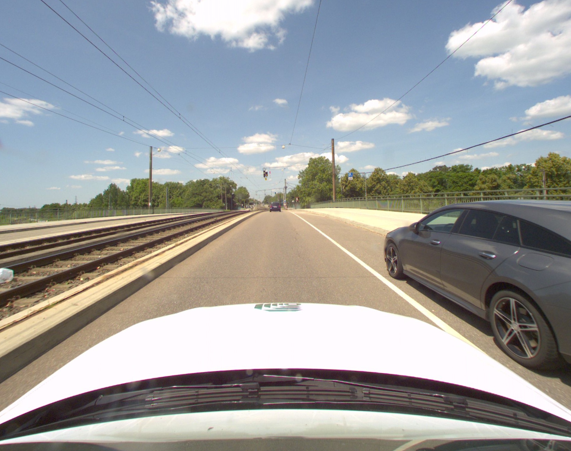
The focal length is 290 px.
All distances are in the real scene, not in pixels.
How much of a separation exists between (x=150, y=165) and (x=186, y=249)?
45081mm

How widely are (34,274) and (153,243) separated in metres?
3.32

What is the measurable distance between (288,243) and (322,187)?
6481 cm

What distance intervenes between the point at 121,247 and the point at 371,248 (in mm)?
7436

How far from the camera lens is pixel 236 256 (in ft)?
24.8

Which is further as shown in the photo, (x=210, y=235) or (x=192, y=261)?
(x=210, y=235)

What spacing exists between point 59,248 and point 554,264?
9971 millimetres

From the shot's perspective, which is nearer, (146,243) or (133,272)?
(133,272)

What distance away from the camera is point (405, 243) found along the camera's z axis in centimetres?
496

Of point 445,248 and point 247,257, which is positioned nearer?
point 445,248

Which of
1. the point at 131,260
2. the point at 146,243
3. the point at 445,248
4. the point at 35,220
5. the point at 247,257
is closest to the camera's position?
the point at 445,248

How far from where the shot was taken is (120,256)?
6755 millimetres

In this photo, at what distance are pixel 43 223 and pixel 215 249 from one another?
23.5 meters

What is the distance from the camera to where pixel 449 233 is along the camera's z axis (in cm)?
388

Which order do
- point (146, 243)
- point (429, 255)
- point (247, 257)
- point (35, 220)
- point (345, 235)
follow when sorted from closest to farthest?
1. point (429, 255)
2. point (247, 257)
3. point (146, 243)
4. point (345, 235)
5. point (35, 220)

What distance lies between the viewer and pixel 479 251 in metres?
3.16

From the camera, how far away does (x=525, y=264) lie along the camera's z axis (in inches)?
104

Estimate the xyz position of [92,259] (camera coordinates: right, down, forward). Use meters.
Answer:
(-4.67, 0.80, 6.83)

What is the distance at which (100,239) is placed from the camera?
9312 millimetres

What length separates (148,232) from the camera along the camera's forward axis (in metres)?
12.9

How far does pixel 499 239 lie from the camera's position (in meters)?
3.09

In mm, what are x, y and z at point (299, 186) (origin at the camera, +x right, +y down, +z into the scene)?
(3842, -10884, 78373)

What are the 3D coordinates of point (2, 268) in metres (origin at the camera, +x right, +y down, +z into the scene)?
(-5.99, 0.89, 5.92)
